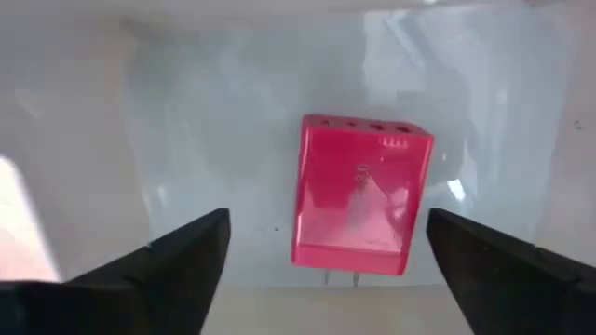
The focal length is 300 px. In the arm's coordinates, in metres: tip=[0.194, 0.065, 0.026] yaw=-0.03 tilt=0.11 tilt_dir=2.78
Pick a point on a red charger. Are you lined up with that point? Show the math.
Red charger: pixel (361, 194)
Going straight down, the gripper lands at: (328, 220)
Gap right in the image ≈ 0.011 m
Gap up in the image ≈ 0.012 m
Image right, in the arm's axes = (cos(yaw), sin(yaw)) = (cos(-0.03), sin(-0.03)) = (1.000, -0.030)
Image up, in the arm's axes = (-sin(yaw), cos(yaw)) = (0.030, 1.000)
Move = gap right × image right + gap up × image up = 0.011 × (1.000, -0.030) + 0.012 × (0.030, 1.000) = (0.011, 0.012) m
Target = tip + move = (0.194, 0.065) + (0.011, 0.012) = (0.205, 0.077) m
Length of the move = √(0.011² + 0.012²) = 0.016 m
Lined up (within 0.02 m)? 0.016 < 0.02, so yes
